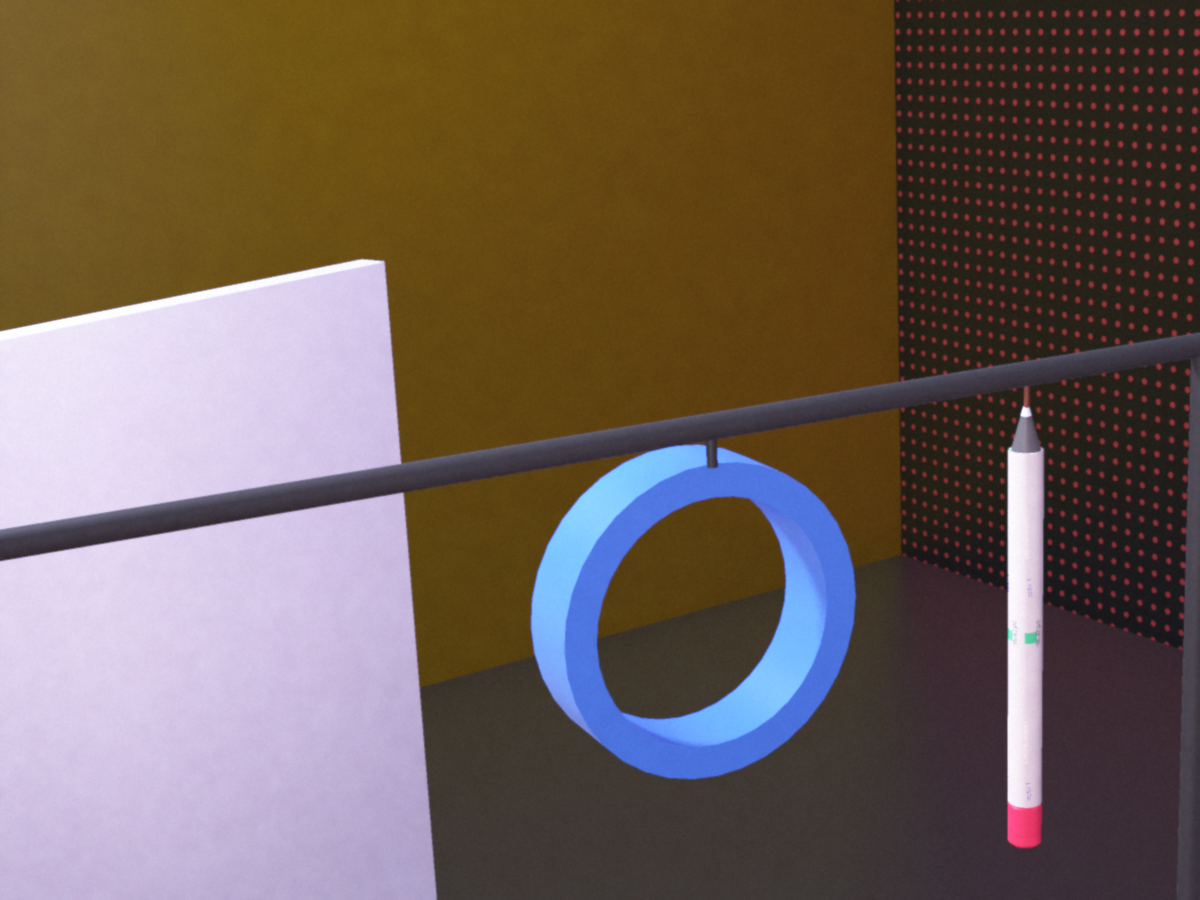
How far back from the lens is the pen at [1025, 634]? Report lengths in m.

approximately 0.596 metres

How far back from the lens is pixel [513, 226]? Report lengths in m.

approximately 3.853 metres

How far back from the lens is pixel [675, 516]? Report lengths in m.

approximately 4.218 metres

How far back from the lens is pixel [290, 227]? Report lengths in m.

approximately 3.587 metres

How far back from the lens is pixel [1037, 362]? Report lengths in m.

approximately 0.579 metres

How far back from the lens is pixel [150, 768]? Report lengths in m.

approximately 1.049 metres

